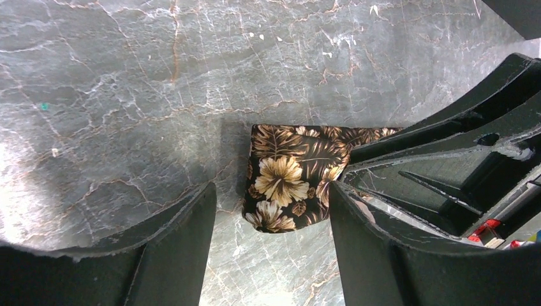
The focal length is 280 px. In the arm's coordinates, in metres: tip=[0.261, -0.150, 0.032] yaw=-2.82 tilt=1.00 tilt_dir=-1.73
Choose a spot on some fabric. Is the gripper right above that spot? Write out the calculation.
Fabric: pixel (299, 154)
Going straight down, the gripper lands at: (271, 188)
Error right in the image ≈ 0.015 m
Error up in the image ≈ 0.018 m
Image right, in the arm's axes = (cos(yaw), sin(yaw)) = (cos(-2.82), sin(-2.82)) = (-0.949, -0.316)
Image up, in the arm's axes = (-sin(yaw), cos(yaw)) = (0.316, -0.949)
Move = error right * image right + error up * image up = 0.015 * (-0.949, -0.316) + 0.018 * (0.316, -0.949) = (-0.009, -0.022) m
Goal = tip + move = (0.261, -0.150) + (-0.009, -0.022) = (0.252, -0.172) m
Length of the move = sqrt((-0.009)^2 + (-0.022)^2) = 0.024 m
Lined up (within 0.02 m)? 0.024 >= 0.02, so no
